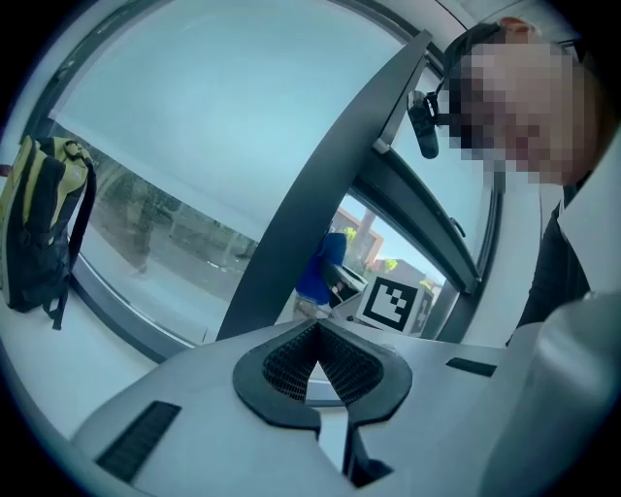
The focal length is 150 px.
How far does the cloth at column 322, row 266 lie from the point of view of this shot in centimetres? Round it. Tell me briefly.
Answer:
That's 28 cm.
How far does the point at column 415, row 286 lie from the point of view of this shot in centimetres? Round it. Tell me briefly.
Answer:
That's 14 cm.
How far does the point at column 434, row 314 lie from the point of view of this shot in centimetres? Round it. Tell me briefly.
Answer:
That's 63 cm.
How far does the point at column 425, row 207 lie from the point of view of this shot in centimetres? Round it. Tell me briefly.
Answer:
That's 34 cm.
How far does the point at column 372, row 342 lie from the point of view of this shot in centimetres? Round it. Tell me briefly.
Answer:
That's 7 cm.
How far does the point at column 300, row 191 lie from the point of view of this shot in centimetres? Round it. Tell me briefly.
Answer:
That's 20 cm.
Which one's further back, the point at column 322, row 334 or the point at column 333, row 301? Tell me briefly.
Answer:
The point at column 333, row 301 sits farther back.
